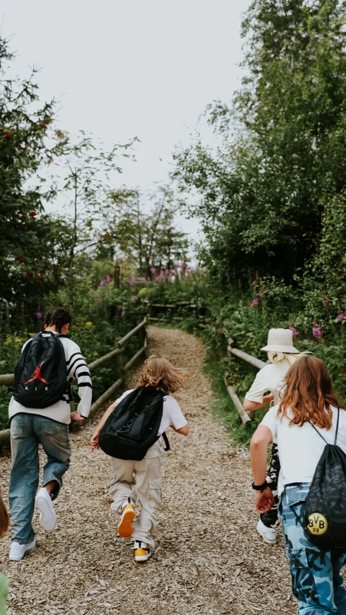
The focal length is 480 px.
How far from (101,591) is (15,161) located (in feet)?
20.5

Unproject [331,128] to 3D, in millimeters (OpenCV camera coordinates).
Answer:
(3316, -3742, 10008)

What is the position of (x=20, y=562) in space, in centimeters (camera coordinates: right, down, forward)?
(-99, 165, 309)

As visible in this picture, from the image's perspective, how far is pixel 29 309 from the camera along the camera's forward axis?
802 cm

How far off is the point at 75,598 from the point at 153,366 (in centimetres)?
142

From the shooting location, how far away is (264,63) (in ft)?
43.1

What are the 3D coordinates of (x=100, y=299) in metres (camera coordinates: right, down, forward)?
(-1.63, -0.18, 10.80)

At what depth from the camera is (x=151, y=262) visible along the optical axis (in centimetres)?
2666

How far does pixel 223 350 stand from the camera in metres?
9.69

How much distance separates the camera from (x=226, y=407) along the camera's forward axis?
7.03 m

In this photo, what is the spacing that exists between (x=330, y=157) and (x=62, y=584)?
883 cm

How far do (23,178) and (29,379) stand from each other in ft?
17.7

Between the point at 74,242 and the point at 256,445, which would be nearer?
the point at 256,445

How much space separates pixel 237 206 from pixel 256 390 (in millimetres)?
7326

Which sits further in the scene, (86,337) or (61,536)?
(86,337)

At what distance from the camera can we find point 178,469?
5.03m

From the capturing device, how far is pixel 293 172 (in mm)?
9609

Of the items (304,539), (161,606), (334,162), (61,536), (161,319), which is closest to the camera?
(304,539)

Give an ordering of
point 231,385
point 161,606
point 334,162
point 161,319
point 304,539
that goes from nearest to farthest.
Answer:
point 304,539
point 161,606
point 231,385
point 334,162
point 161,319

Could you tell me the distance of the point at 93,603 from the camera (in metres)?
2.70

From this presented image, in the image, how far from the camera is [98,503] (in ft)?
13.5

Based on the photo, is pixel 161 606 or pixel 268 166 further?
pixel 268 166

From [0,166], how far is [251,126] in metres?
6.15
